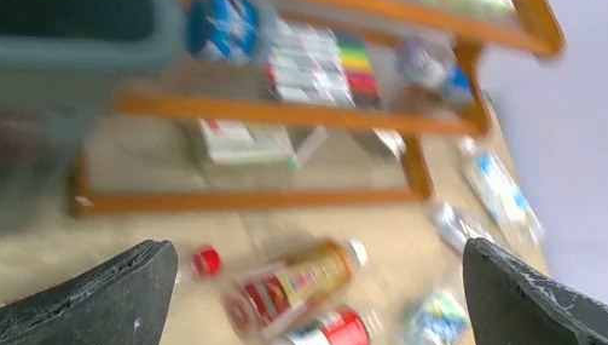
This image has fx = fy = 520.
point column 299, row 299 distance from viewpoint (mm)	557
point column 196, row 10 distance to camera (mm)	473
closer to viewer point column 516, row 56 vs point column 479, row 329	point column 479, row 329
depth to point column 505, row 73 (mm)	976
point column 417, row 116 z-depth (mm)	627
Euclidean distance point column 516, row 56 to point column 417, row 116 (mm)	411
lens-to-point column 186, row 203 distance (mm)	583
